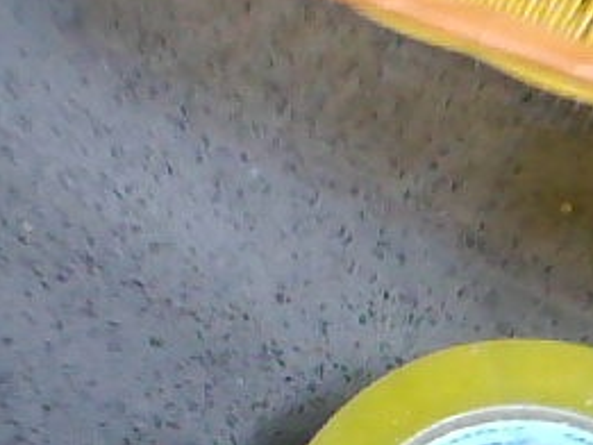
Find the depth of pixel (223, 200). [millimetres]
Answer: The distance from the camera to pixel (223, 200) is 333mm.
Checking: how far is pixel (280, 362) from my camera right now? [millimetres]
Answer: From where the picture was taken, pixel (280, 362) is about 310mm away.
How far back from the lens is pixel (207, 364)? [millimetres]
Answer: Pixel (207, 364) lies at roughly 315mm from the camera.
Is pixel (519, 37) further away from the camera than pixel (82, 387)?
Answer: No.
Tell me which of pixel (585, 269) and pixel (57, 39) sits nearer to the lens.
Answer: Between pixel (585, 269) and pixel (57, 39), the one that comes first in depth is pixel (585, 269).
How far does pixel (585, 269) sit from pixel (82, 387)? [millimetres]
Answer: The 3D distance between pixel (82, 387) and pixel (585, 269) comes to 145mm.
